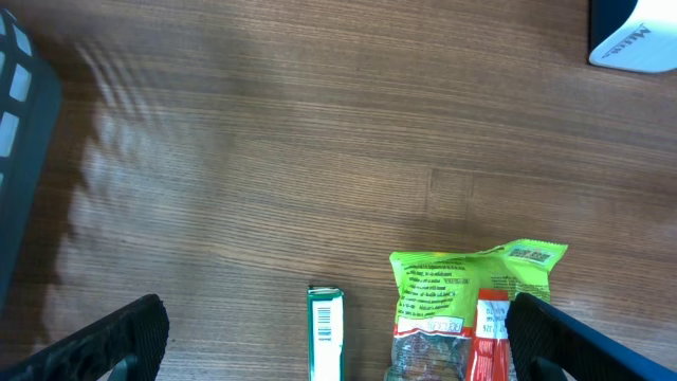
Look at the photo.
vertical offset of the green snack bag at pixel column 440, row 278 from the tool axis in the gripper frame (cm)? 8.8 cm down.
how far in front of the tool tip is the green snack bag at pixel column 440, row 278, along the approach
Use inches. Approximately 4.6 in.
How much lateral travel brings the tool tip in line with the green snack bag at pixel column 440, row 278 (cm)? 7.1 cm right.
